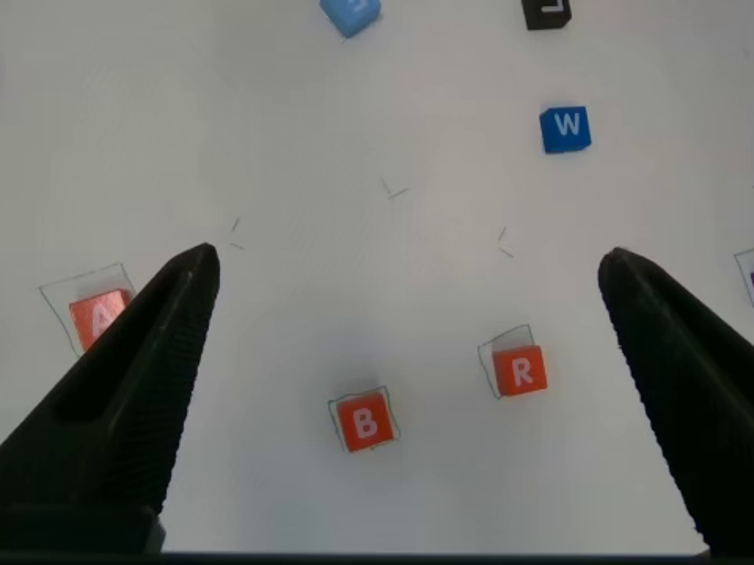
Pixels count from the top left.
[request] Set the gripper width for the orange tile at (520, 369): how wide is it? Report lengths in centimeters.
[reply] 3.2
